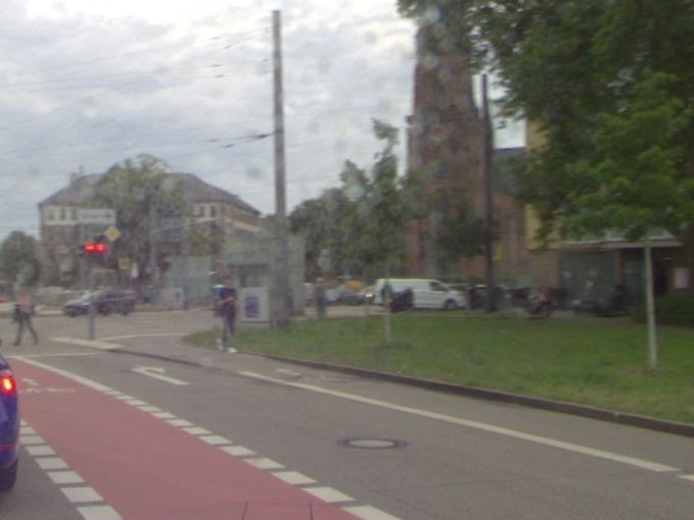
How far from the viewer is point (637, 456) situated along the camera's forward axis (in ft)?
32.7

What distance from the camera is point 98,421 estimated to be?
1143 cm

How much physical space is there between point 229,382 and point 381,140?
37.3 ft

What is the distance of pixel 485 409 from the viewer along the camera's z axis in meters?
13.6

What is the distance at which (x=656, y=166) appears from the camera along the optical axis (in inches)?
690

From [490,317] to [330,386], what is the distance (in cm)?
2608

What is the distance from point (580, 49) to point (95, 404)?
905 inches

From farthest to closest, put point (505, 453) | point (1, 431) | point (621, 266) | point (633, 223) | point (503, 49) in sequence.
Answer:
point (621, 266), point (503, 49), point (633, 223), point (505, 453), point (1, 431)

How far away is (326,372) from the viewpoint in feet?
62.5

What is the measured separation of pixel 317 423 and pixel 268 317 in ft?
71.3

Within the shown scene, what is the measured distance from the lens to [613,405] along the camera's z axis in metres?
13.4

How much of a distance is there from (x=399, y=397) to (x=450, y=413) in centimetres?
187

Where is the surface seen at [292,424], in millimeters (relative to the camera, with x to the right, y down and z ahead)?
(-641, 1797, 11398)

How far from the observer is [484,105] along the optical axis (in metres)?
47.8

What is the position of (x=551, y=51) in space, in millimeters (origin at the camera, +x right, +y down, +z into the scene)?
(5927, -5987, 31388)

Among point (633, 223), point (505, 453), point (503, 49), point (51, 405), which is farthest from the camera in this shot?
point (503, 49)

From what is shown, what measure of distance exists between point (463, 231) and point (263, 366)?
1014 inches

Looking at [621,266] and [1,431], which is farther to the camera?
[621,266]

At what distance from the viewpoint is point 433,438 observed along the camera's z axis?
10.8 meters

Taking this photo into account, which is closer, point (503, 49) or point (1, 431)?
point (1, 431)

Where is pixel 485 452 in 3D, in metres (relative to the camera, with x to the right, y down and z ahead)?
(1.27, 1.76, 9.89)

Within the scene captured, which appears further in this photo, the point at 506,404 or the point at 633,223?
the point at 633,223

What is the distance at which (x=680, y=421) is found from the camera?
11.8 m
